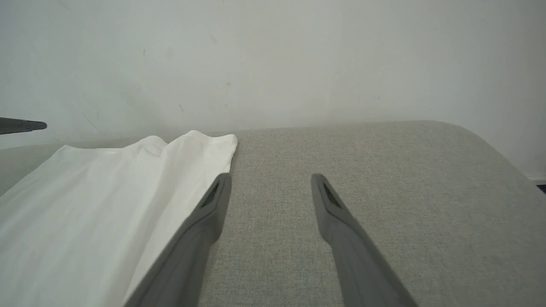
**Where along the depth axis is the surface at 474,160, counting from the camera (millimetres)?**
~278 millimetres

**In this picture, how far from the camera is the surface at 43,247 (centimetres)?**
~21.6 centimetres

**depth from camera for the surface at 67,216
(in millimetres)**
~246 millimetres

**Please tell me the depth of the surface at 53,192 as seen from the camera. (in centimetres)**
~28.1 centimetres

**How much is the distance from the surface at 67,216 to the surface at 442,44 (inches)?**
~25.2 inches

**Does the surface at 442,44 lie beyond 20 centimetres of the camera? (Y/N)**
Y

